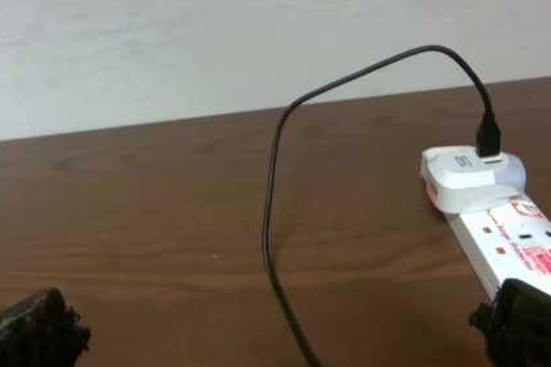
In the left-right direction, the black plug is displaced from the claw by 17 cm to the right.
Relative to the end effector, the white adapter block at <515, 245> falls on the right.
